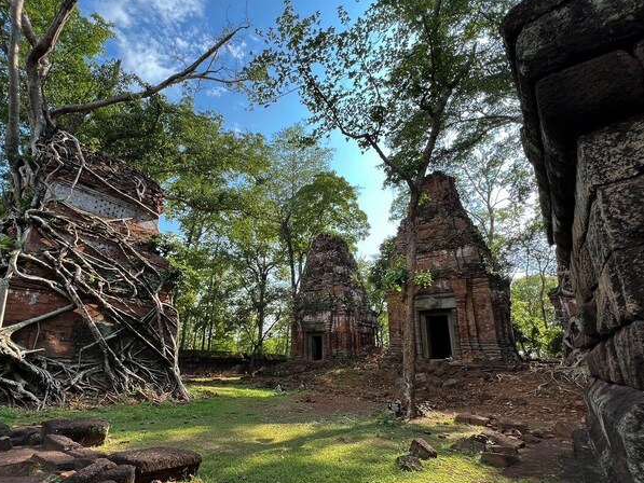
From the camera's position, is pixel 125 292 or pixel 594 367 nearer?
pixel 594 367

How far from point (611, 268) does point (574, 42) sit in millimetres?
904

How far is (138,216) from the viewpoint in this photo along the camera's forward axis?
10.2m

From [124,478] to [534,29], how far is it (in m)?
3.48

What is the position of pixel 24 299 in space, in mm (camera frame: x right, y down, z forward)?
(-6024, 1167, 6456)

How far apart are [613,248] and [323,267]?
17.7m

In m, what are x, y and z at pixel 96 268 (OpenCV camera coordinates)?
(-5.61, 0.69, 8.15)

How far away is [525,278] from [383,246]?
1091 cm

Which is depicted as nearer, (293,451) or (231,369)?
(293,451)

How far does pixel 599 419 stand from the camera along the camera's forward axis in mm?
2013

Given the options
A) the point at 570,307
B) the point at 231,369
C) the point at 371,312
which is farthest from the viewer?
the point at 371,312

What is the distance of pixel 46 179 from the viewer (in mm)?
8442

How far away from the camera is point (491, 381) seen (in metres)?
9.96

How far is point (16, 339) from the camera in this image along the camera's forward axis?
6.10 m

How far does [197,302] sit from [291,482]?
2059cm

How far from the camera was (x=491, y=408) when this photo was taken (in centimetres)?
796

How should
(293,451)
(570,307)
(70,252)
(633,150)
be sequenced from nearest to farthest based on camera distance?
(633,150) < (293,451) < (70,252) < (570,307)

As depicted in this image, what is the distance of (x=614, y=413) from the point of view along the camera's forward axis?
53.1 inches

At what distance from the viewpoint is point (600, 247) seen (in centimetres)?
147

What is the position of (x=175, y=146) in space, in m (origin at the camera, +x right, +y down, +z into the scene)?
(-5.69, -3.62, 13.24)

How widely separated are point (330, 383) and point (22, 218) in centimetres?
1007

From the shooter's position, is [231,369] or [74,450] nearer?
[74,450]

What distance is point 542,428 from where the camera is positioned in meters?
5.86
